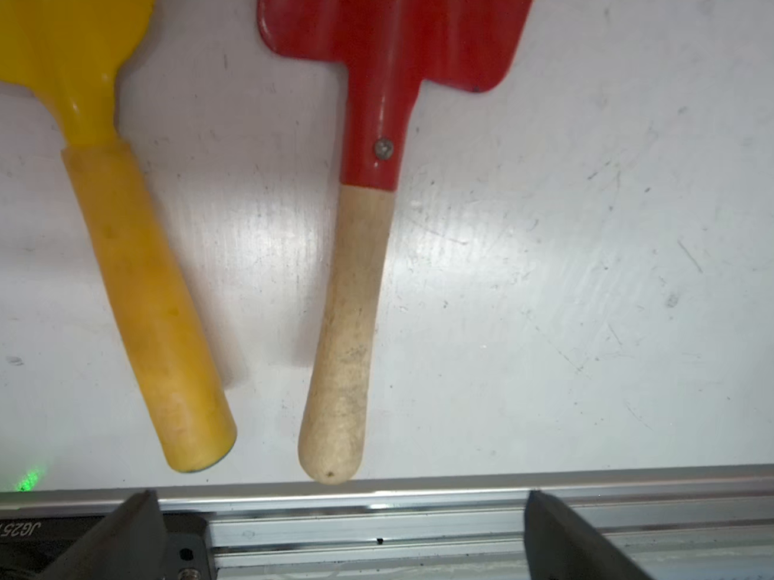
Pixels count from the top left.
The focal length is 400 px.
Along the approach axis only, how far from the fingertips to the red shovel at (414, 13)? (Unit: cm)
~6 centimetres.

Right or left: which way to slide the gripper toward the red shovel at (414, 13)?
Right.

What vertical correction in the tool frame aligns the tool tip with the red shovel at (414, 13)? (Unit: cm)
Up 10 centimetres.

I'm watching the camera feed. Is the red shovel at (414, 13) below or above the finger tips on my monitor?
Above.

